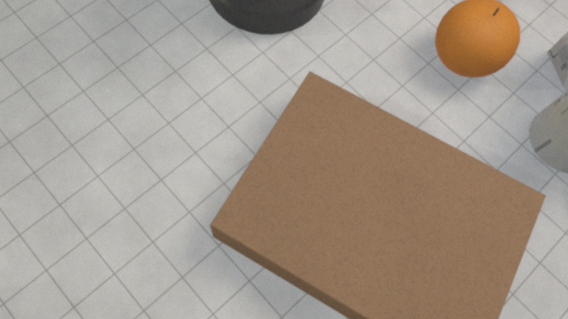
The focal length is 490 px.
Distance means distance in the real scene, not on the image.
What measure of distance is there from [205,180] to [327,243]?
137mm

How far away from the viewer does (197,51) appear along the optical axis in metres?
0.519

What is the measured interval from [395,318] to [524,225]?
141mm

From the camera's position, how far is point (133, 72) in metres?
0.504

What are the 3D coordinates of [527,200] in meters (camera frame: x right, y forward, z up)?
(0.211, 0.433, -0.035)

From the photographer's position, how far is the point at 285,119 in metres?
0.443

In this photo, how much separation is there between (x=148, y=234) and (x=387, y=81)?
0.289 metres

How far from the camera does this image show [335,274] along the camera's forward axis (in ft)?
1.301

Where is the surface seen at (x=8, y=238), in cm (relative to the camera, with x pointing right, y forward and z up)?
(-24.8, 43.4, -7.1)

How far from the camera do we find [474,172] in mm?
438

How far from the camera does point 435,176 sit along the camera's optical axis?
1.424ft

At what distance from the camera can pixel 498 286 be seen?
40.4 centimetres

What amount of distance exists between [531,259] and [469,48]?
0.208 meters

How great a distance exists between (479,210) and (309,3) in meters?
0.264

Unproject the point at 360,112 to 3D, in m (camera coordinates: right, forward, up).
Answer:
(0.070, 0.451, 0.044)

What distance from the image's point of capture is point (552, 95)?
532mm

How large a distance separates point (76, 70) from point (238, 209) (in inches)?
9.38

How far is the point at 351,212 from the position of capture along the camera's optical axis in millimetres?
416
